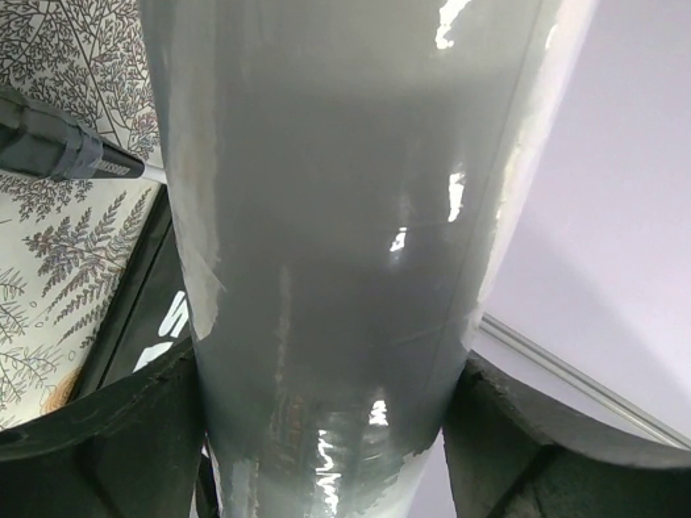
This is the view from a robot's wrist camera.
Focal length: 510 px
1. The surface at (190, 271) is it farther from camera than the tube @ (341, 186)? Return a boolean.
true
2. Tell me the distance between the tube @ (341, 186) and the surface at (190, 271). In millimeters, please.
Close to 40 millimeters.
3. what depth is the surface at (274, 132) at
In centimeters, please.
About 6.8 centimeters.
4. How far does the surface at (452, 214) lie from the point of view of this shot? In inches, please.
Estimated at 3.0 inches.
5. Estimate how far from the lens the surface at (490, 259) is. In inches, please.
The surface at (490, 259) sits about 3.5 inches away.
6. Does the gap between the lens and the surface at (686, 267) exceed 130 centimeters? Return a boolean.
false
